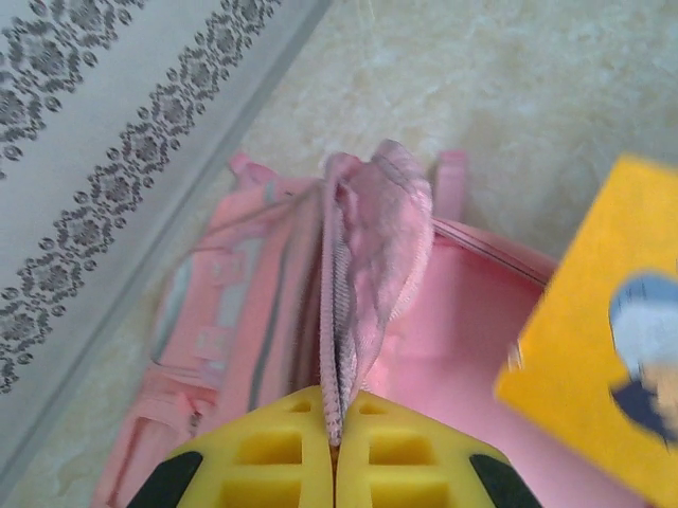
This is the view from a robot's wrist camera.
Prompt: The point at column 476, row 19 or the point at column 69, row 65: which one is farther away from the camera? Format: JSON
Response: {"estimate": "point at column 476, row 19"}

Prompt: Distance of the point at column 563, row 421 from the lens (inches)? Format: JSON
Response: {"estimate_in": 8.6}

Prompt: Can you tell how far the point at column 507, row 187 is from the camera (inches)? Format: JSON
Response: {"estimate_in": 16.0}

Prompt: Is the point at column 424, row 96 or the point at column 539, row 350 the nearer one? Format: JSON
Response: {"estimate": "point at column 539, row 350"}

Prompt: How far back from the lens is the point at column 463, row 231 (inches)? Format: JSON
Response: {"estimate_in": 14.1}

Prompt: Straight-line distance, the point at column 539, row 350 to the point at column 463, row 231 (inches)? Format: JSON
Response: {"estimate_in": 6.0}

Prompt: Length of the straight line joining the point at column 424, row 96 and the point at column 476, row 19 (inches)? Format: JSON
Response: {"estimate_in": 5.2}

